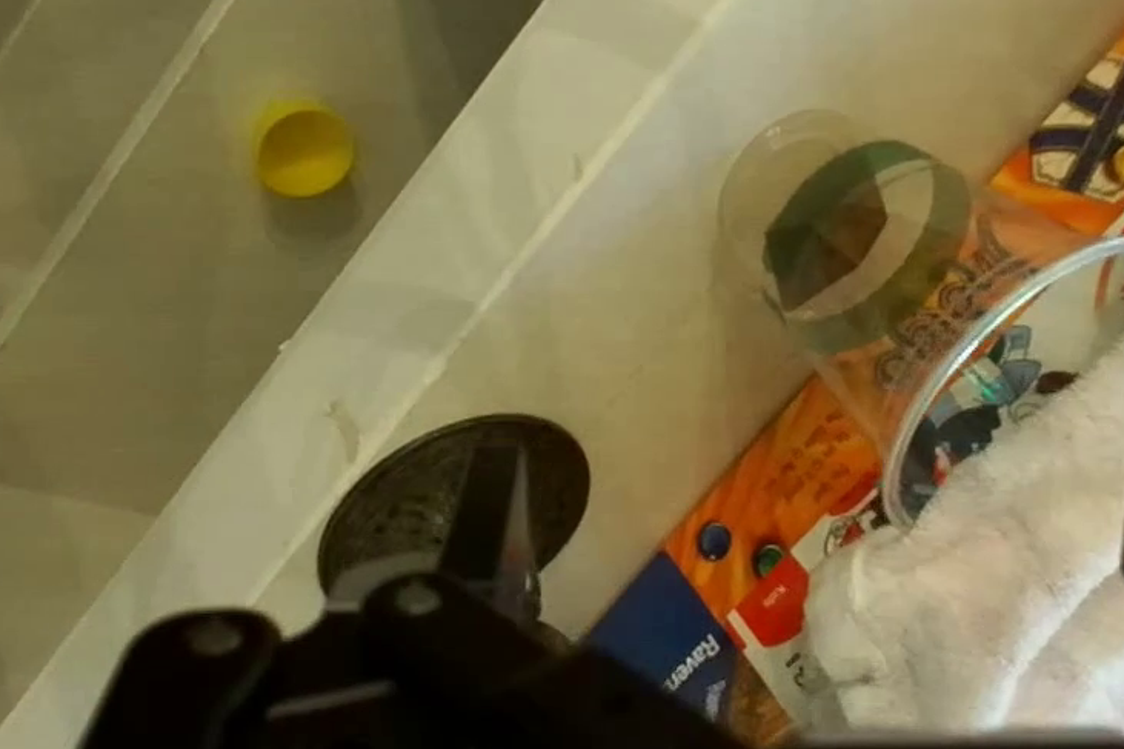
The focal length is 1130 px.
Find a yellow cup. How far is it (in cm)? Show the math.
Location: (303, 140)
Endpoints: (252, 149), (354, 149)
Size in the image = 354 - 252 = 102 px
True size ≈ 5.8 cm
Depth = focal length · true size / size in the image = 1130 · 5.8 / 102 = 64.3 cm
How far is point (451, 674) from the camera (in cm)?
10.2
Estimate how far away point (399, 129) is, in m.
0.71
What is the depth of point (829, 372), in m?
0.32
